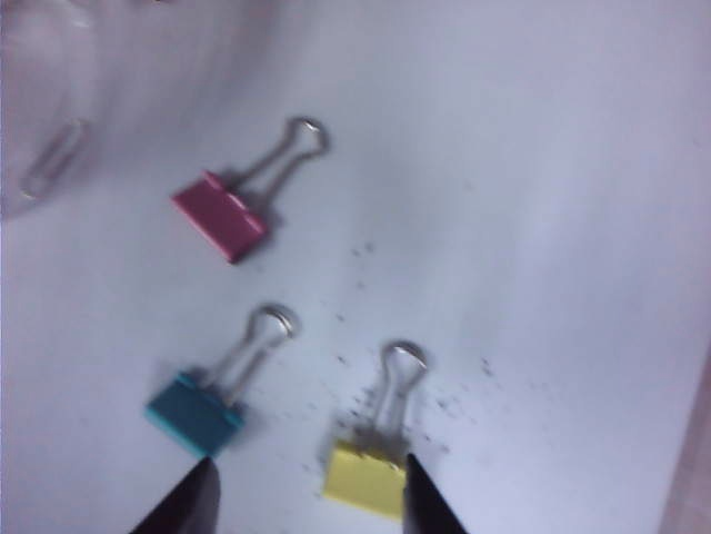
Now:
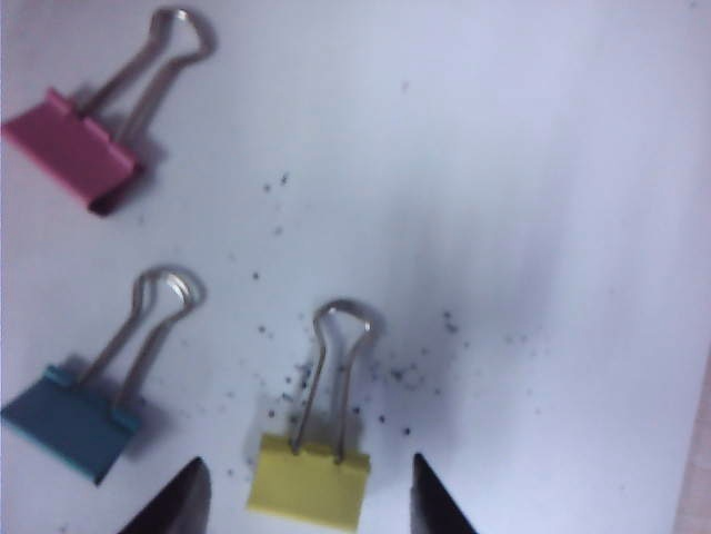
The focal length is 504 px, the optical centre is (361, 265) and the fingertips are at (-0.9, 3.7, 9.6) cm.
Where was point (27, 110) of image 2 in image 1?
[188, 184]
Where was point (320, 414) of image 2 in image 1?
[381, 428]
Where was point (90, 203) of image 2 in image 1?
[229, 255]
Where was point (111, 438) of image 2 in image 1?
[223, 432]
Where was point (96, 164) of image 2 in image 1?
[234, 226]
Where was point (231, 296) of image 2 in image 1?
[320, 331]
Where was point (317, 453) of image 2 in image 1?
[376, 458]
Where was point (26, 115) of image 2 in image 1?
[188, 188]
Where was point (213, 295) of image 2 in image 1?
[307, 329]
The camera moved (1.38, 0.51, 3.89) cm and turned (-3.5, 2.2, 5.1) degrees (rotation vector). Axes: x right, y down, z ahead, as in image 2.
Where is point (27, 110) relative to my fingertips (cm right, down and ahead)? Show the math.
In image 1: (188, 184)
Lens distortion: small
Without the rotation = (188, 184) rotated by (3.5, -2.2, -5.1) degrees = (156, 168)
Shift in x = 156 - 27 = 129 px
Pixels from centre = 156 - 361 = -205 px
Depth = (focal length * move right - pixels from centre * move ahead) / shift = (504 * 1.38 - (-205) * 3.89) / 129 = (695.52 - (-797.45)) / 129 = 1492.97 / 129 = 11.6 cm
Right of the camera = (x - centre x) * depth / focal length = (27 - 361) * 11.6 / 504 = -7.7 cm
Down from the camera = (y - centre y) * depth / focal length = (110 - 265) * 11.6 / 504 = -3.6 cm
From the fingertips = (right, down, depth) - fingertips = (-7.7, -3.6, 11.6) - (-0.9, 3.7, 9.6) = (-6.8, -7.3, 2.0) cm
Between the fingers? no
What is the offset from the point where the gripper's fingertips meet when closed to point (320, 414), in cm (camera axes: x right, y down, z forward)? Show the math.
In image 1: (381, 428)
Lens distortion: small
Without the rotation = (381, 428) rotated by (3.5, -2.2, -5.1) degrees = (374, 393)
Shift in x = 374 - 320 = 54 px
Pixels from centre = 374 - 361 = 13 px
Depth = (focal length * move right - pixels from centre * move ahead) / shift = (504 * 1.38 - 13 * 3.89) / 54 = (695.52 - 50.57) / 54 = 644.95 / 54 = 11.9 cm
Right of the camera = (x - centre x) * depth / focal length = (320 - 361) * 11.9 / 504 = -1.0 cm
Down from the camera = (y - centre y) * depth / focal length = (414 - 265) * 11.9 / 504 = 3.5 cm
From the fingertips = (right, down, depth) - fingertips = (-1.0, 3.5, 11.9) - (-0.9, 3.7, 9.6) = (-0.1, -0.2, 2.3) cm
Between the fingers? no
